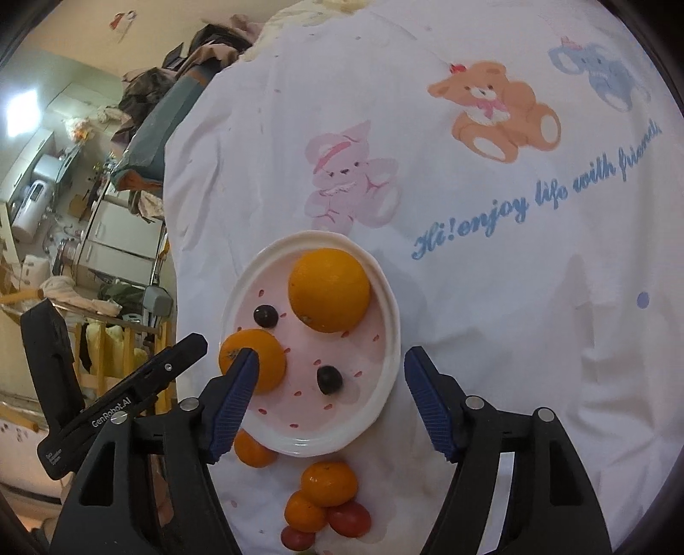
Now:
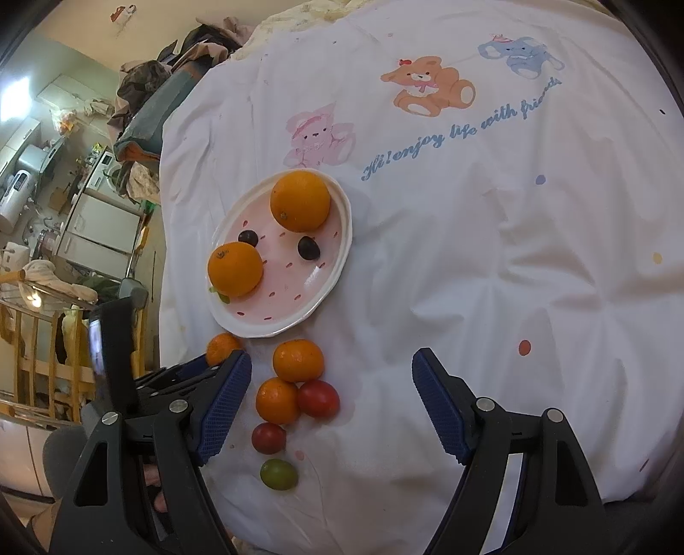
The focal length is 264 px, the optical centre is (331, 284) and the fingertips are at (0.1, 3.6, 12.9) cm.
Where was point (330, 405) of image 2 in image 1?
[360, 527]
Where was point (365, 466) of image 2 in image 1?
out of view
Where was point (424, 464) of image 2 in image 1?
out of view
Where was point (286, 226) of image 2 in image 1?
[312, 327]
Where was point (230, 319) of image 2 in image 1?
[251, 418]
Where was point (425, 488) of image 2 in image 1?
out of view
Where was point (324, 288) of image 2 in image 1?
[361, 418]
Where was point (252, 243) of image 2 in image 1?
[270, 325]
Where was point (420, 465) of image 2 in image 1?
out of view
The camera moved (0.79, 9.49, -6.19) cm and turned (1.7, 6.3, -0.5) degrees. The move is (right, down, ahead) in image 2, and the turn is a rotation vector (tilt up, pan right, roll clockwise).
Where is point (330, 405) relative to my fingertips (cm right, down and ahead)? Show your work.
In image 1: (360, 527)
Lens distortion: too large to triangulate
Estimated depth ≈ 19.0 cm
Right of the camera ≈ -0.1 cm
Down from the camera ≈ 9.5 cm
Offset = (right, down, depth) - fingertips = (-0.1, 9.5, 19.0) - (0.1, 3.6, 12.9) = (-0.2, 5.9, 6.1) cm
If I closed now, would that point be between the fingertips? no
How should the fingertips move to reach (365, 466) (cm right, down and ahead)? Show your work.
In image 1: out of view, so can't triangulate
Estimated depth ≈ 15.4 cm
Right of the camera ≈ 2.4 cm
Down from the camera ≈ 13.0 cm
Offset = (right, down, depth) - fingertips = (2.4, 13.0, 15.4) - (0.1, 3.6, 12.9) = (2.3, 9.4, 2.5) cm
If I closed now, would that point be between the fingertips? no
